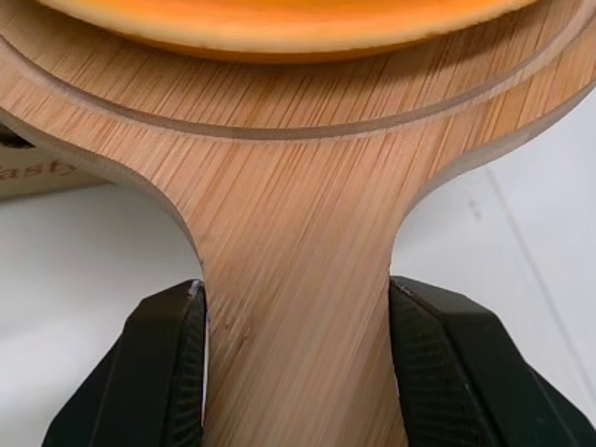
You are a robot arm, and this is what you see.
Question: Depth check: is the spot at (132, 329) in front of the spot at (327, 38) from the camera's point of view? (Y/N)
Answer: Y.

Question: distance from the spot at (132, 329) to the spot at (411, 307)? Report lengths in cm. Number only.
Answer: 4.1

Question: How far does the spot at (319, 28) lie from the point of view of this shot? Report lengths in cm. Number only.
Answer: 9.5

